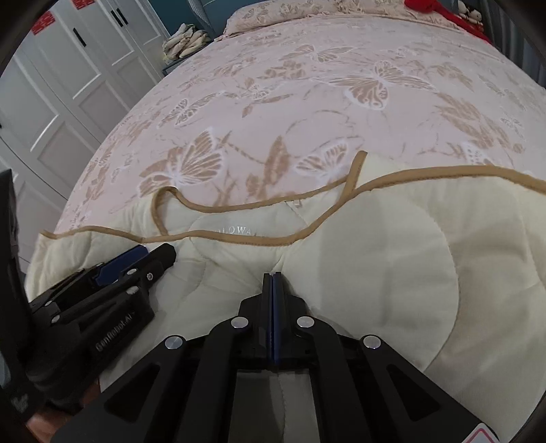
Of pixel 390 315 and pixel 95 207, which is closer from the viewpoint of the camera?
pixel 390 315

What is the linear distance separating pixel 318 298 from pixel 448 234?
8.3 centimetres

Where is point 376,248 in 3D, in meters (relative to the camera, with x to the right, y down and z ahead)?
(0.047, 0.009, 0.089)

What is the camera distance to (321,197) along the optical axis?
13.4 cm

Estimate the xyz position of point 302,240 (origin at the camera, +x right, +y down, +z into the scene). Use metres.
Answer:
(0.016, 0.007, 0.120)

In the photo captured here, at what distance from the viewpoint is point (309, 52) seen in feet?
1.013

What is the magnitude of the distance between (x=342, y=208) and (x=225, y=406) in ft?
0.327

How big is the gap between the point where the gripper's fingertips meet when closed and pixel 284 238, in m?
0.031

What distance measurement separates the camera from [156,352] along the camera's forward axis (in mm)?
53

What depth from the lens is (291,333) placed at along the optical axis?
0.074 meters

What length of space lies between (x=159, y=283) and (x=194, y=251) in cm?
3.7

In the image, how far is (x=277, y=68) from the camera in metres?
0.293

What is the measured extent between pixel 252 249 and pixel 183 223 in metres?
0.076

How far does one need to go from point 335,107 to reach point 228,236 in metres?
0.168

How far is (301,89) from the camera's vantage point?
226 mm

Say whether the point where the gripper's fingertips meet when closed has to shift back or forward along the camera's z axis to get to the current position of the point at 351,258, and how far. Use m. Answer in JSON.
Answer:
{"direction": "back", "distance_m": 0.036}

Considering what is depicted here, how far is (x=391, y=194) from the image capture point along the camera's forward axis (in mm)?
97

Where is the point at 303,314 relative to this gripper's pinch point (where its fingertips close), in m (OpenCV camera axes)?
(0.012, 0.000, -0.044)

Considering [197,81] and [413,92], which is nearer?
[413,92]

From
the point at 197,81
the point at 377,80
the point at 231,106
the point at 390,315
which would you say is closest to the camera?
the point at 390,315

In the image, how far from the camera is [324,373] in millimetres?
49

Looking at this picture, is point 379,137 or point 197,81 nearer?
point 379,137

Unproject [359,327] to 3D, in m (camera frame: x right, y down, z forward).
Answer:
(0.038, 0.044, 0.082)

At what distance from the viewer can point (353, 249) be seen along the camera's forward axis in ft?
0.309

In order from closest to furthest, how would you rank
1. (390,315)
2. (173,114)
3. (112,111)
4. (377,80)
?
1. (390,315)
2. (377,80)
3. (173,114)
4. (112,111)

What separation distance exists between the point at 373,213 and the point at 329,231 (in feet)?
0.079

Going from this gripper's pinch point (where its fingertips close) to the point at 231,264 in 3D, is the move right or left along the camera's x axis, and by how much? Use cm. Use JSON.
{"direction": "left", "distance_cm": 2.9}
